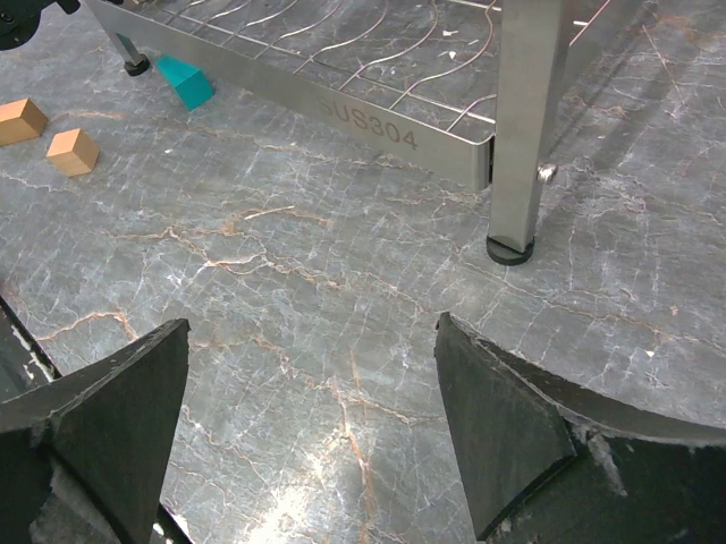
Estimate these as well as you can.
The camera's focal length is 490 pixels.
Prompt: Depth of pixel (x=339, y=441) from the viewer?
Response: 230 millimetres or so.

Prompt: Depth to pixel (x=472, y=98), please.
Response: Around 325 millimetres.

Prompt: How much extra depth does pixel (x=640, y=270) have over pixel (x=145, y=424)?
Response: Approximately 138 millimetres.

